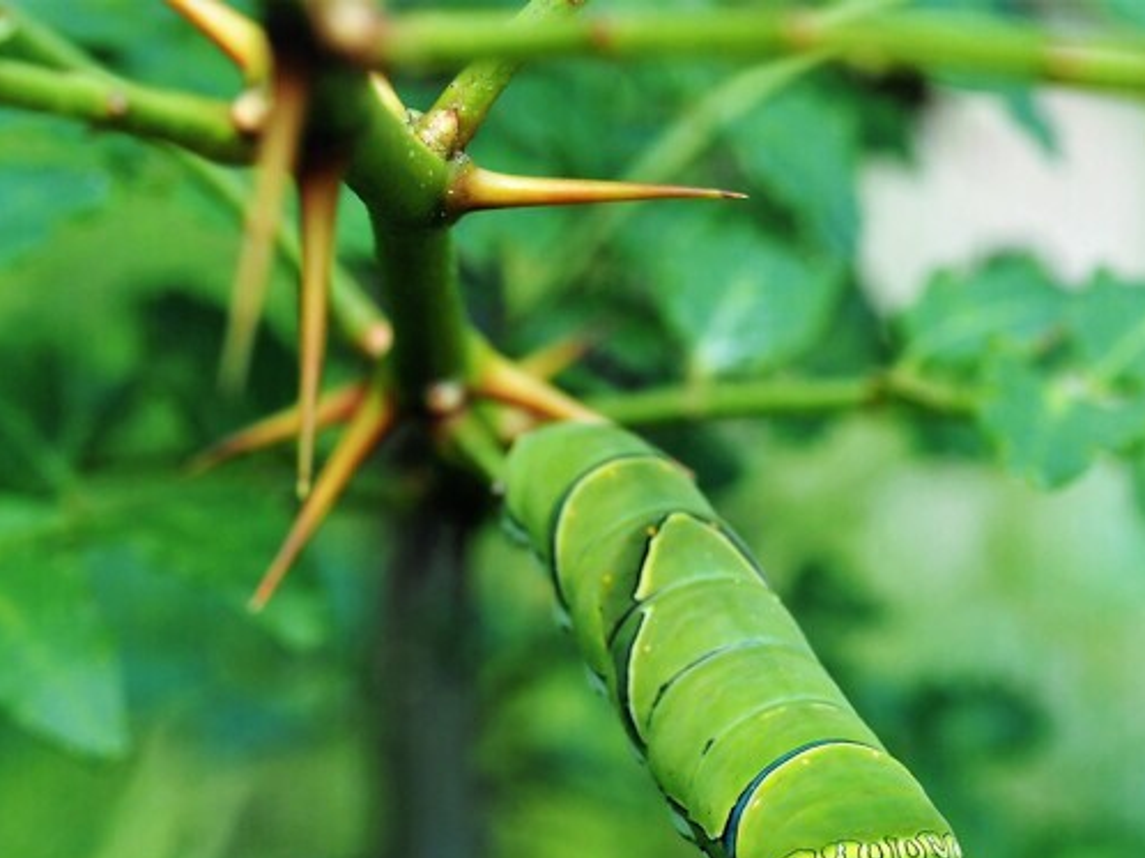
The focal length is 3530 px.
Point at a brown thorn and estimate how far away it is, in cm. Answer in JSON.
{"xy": [263, 217], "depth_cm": 16.7}
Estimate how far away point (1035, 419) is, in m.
0.244
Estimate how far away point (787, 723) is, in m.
0.202
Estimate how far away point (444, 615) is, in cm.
26.7
